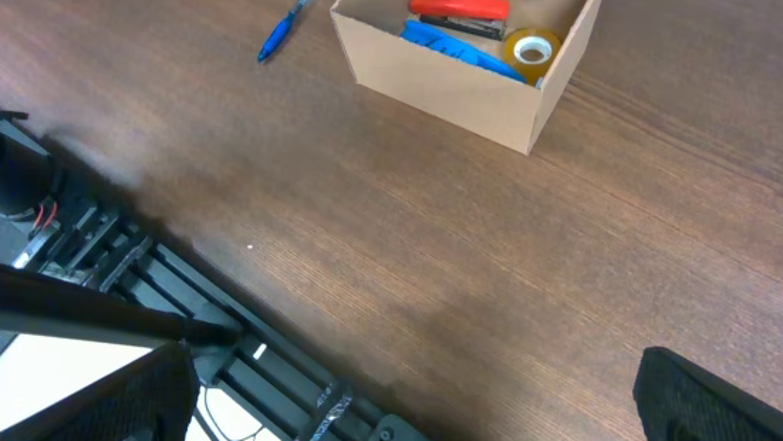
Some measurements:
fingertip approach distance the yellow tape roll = 41 centimetres
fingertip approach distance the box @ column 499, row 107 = 30 centimetres
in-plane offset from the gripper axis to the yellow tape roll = 11 centimetres right / 2 centimetres up
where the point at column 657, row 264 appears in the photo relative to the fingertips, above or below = above
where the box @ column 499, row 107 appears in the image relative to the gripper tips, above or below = above
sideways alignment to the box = 6 centimetres right
